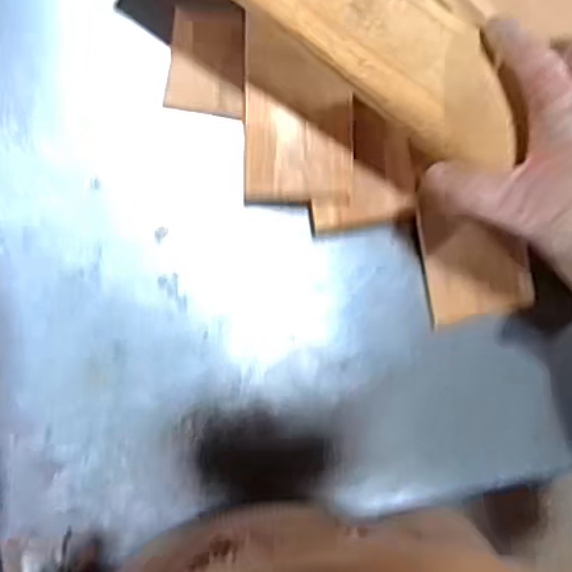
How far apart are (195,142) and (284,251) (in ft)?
0.365

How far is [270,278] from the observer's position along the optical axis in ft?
1.940

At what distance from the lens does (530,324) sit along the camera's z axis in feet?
2.016

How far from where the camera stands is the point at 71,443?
58.0cm

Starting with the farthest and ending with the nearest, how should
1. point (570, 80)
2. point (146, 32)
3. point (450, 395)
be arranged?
point (450, 395) → point (146, 32) → point (570, 80)

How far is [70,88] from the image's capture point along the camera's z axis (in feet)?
1.822

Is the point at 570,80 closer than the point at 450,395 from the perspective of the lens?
Yes

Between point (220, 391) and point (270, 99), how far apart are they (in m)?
0.229

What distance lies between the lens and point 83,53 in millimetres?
548

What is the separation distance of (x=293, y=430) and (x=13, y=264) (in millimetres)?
250

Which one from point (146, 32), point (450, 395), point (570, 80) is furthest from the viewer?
point (450, 395)

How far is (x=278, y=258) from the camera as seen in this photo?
0.590 metres

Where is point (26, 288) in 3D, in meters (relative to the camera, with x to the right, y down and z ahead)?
(-0.197, 0.000, 0.564)

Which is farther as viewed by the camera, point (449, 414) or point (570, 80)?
point (449, 414)

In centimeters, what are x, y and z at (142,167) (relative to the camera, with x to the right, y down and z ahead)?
(-11.1, -9.3, 56.2)

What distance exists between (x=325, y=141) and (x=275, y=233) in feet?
0.299

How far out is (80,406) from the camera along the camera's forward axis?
57.9cm

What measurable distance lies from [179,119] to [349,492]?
1.037 ft

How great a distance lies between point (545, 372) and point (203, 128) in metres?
0.337

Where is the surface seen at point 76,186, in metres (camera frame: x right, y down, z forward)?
(-0.161, -0.078, 0.562)

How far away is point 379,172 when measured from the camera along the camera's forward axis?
0.548 m

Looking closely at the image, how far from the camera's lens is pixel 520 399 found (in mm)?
606
